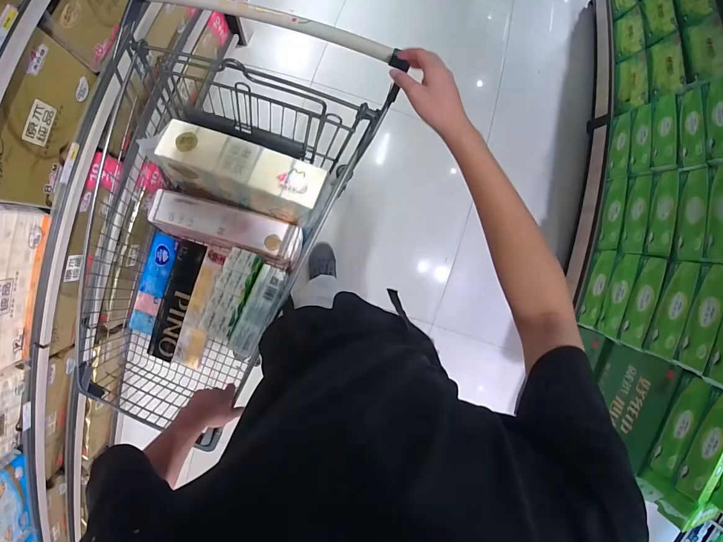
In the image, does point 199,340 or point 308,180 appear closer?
point 308,180

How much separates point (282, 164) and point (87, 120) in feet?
1.672

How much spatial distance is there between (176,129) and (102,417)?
111.1 cm

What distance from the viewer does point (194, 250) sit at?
900mm

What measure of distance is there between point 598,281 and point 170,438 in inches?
58.29

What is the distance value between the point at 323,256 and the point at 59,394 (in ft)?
3.442

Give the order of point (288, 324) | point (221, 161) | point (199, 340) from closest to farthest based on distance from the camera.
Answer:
1. point (288, 324)
2. point (221, 161)
3. point (199, 340)

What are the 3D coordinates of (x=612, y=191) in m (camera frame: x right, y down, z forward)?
(1.056, -0.327, 1.313)

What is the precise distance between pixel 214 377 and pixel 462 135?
2.816 feet

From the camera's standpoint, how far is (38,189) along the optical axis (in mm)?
594

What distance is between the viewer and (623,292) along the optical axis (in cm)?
115.1

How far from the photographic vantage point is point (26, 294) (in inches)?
25.09

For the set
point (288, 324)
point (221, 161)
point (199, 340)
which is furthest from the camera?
point (199, 340)

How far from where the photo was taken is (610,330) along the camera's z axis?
118.0 centimetres

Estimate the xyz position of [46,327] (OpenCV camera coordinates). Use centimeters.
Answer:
(-77.4, 14.0, 70.2)

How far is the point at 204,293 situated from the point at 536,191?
1.393 m

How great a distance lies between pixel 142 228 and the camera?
1.091 m

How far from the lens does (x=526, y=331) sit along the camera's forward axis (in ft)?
1.295

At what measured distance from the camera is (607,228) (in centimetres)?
130.8

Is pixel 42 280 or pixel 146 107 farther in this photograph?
pixel 146 107

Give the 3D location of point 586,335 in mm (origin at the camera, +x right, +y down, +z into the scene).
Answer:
(884, 240, 1284)

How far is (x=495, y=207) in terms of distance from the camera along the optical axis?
0.421 m
